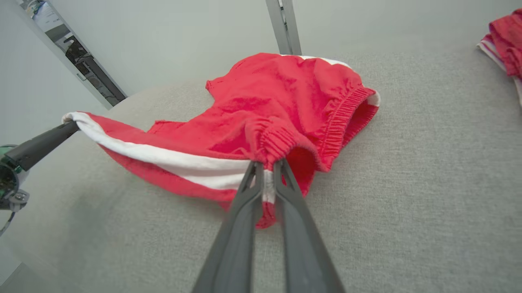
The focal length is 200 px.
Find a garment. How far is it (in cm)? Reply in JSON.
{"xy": [294, 106], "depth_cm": 24.7}
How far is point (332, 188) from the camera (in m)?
0.180
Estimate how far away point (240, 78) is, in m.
0.368
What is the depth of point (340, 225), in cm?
15.9
